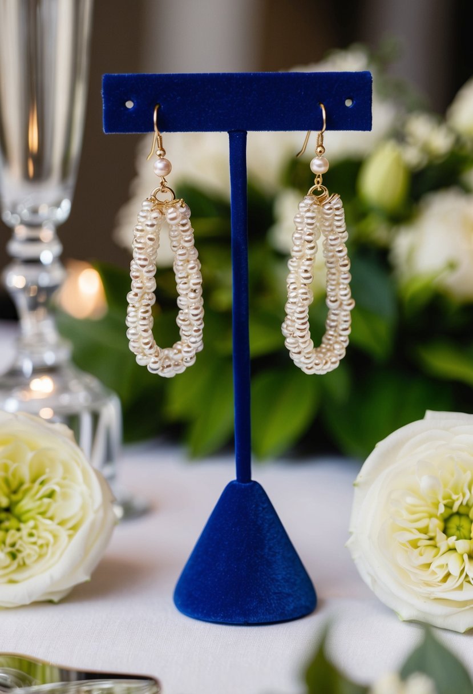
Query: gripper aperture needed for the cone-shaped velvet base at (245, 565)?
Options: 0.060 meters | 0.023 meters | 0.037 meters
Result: 0.037 meters
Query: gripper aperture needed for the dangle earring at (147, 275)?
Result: 0.018 meters.
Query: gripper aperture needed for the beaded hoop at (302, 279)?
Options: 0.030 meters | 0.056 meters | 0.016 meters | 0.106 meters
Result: 0.016 meters
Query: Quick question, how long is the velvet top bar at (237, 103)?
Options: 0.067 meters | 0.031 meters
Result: 0.067 meters
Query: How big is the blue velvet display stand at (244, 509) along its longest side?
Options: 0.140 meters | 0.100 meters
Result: 0.140 meters
